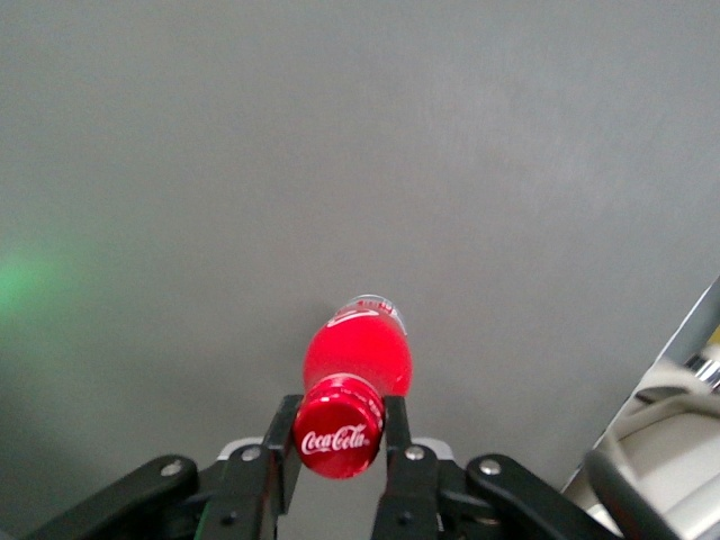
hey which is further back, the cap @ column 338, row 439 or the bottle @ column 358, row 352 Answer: I think the bottle.
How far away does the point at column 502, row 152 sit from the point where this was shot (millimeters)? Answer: It's 397 millimeters away.
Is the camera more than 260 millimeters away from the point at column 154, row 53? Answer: yes
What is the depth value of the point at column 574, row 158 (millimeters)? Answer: Estimated at 395 millimeters.
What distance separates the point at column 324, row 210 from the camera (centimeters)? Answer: The camera is 40.8 centimeters from the point at column 324, row 210.
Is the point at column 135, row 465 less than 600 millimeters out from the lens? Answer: yes
